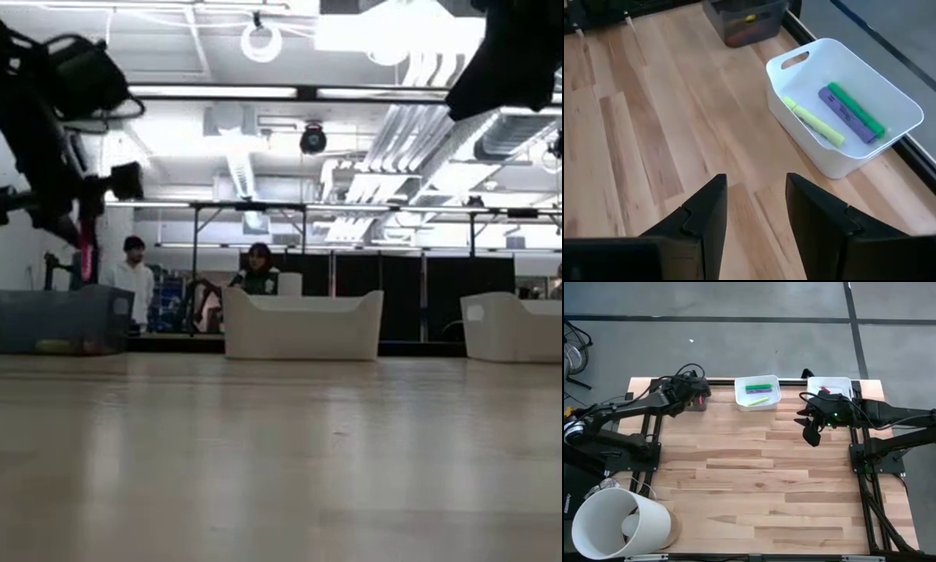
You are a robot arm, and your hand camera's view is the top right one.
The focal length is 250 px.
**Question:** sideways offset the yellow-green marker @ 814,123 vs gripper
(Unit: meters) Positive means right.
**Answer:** 0.115

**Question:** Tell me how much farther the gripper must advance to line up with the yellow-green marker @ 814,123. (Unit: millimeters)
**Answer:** 284

